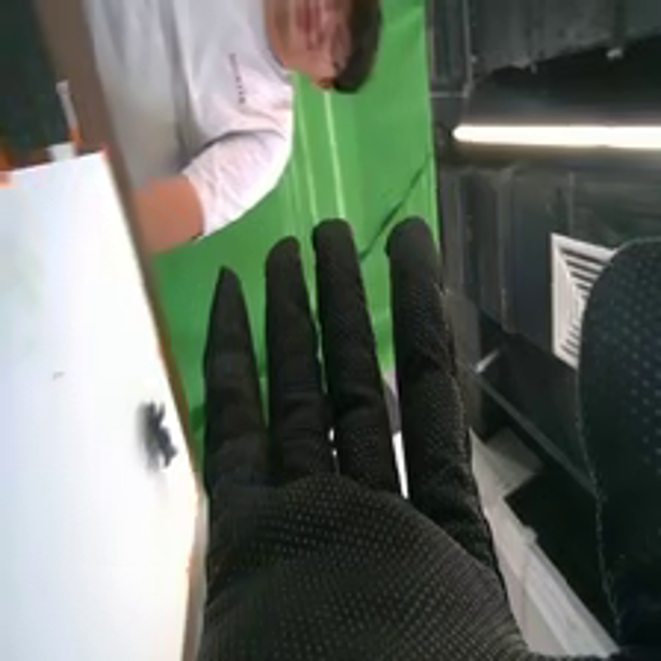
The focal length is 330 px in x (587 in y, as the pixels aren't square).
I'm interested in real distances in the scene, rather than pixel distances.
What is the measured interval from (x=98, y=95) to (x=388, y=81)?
127.4 cm

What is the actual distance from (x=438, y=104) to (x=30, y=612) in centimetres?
315.4

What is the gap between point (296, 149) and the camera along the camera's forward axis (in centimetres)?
141.3

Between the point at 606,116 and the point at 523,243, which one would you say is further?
the point at 523,243

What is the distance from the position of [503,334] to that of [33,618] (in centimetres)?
328.0

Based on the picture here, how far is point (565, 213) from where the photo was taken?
2.077 m

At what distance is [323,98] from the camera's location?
1403 mm

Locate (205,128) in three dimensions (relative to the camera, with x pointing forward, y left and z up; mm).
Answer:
(772, 300, 263)

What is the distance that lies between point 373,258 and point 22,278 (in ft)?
4.698

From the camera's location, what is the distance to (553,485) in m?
3.027

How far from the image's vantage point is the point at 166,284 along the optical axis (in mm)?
1313

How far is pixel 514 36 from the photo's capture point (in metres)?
2.158

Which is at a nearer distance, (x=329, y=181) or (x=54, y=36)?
(x=54, y=36)

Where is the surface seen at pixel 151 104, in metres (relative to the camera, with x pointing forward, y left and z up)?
(0.718, 0.395, 0.274)

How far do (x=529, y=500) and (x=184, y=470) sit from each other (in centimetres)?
335.8

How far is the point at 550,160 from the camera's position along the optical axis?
2100mm

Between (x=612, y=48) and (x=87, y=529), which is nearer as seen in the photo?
(x=87, y=529)

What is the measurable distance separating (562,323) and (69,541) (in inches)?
102.39

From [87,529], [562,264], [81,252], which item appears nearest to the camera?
[87,529]

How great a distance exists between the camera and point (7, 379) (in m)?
0.198

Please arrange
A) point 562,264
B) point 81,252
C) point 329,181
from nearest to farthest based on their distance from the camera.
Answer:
point 81,252 → point 329,181 → point 562,264

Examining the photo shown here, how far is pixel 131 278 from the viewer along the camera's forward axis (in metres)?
0.410

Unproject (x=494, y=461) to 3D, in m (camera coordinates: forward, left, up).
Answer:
(3.430, -1.657, -0.772)
